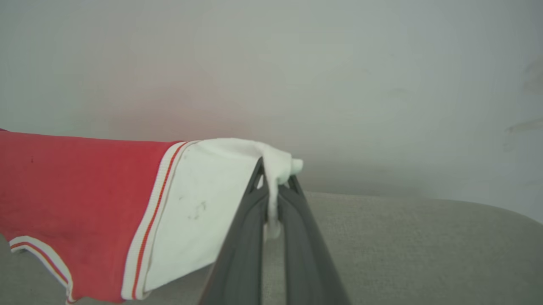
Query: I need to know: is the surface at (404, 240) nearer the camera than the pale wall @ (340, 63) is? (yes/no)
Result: yes
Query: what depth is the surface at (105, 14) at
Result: The distance between the lens and the surface at (105, 14) is 266 millimeters.
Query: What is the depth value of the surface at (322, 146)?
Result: Relative to the camera, the surface at (322, 146) sits at a depth of 406 millimeters.
